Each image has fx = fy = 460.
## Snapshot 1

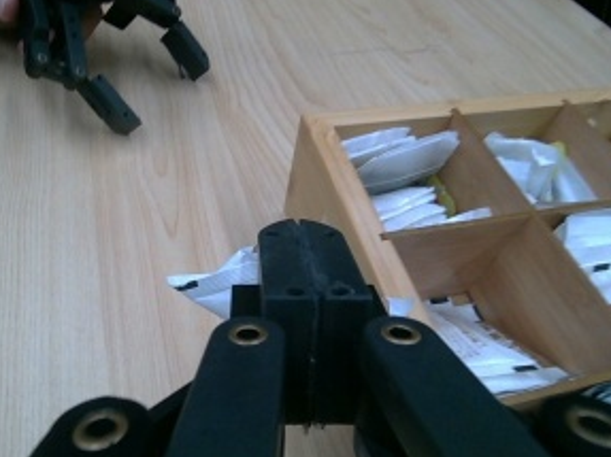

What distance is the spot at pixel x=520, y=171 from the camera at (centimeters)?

25

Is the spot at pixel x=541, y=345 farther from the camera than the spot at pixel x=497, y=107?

No

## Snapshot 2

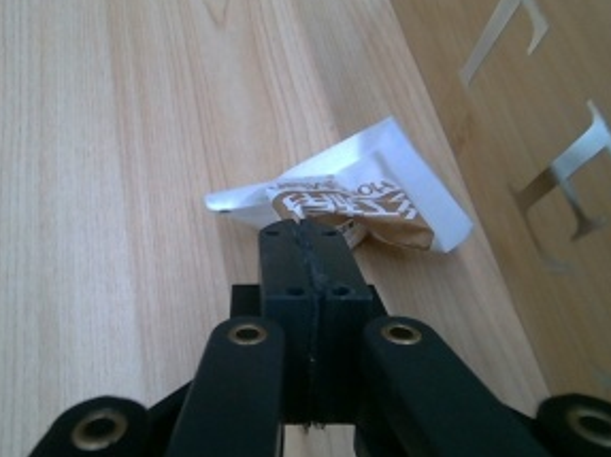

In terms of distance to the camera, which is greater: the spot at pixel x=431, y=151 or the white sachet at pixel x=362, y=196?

spot at pixel x=431, y=151

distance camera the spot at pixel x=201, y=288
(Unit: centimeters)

13

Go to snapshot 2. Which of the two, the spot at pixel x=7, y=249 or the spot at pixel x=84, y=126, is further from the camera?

spot at pixel x=84, y=126

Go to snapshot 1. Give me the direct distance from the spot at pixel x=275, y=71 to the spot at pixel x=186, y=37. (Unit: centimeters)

8

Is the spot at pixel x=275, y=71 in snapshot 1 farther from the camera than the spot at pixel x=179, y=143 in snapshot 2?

Yes

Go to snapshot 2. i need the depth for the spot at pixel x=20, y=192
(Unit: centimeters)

14

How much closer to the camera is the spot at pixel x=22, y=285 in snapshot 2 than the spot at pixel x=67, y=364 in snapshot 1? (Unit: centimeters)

8

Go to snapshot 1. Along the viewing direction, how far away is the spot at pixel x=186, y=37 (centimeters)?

33

